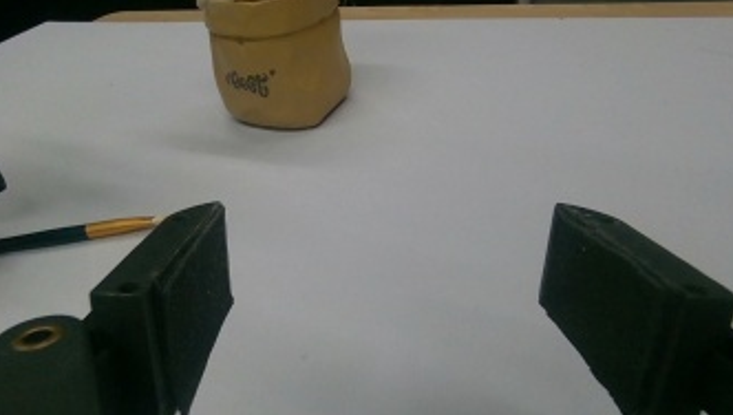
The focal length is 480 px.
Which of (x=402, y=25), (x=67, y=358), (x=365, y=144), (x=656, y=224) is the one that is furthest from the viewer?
(x=402, y=25)

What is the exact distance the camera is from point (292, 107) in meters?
0.28

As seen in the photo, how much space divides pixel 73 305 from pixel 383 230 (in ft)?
0.45

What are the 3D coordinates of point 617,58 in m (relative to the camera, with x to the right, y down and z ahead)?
(0.156, -0.093, 0.307)

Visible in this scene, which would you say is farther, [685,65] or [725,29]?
[725,29]

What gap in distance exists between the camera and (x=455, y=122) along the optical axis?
0.900 feet

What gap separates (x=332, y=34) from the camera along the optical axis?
0.899 ft

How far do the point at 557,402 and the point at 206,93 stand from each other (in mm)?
310

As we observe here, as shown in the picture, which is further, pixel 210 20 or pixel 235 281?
pixel 210 20

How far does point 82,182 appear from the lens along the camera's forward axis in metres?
0.28

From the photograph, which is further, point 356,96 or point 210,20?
point 356,96

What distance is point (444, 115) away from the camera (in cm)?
28.2

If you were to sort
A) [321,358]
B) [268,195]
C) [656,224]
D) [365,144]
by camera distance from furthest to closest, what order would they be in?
[365,144]
[268,195]
[656,224]
[321,358]

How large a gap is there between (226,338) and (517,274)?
11.2cm

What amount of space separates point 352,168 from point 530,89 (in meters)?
0.12

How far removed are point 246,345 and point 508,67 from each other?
244mm

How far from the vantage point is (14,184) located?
11.31 inches

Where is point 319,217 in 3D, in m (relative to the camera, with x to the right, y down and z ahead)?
(-0.023, 0.005, 0.226)

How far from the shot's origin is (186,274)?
7.7 cm

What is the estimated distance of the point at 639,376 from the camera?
0.07m

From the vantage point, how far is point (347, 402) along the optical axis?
0.497 ft

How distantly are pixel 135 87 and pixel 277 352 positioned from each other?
30.7cm

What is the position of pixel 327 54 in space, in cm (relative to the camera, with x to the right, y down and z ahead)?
(-2.2, -8.7, 27.5)
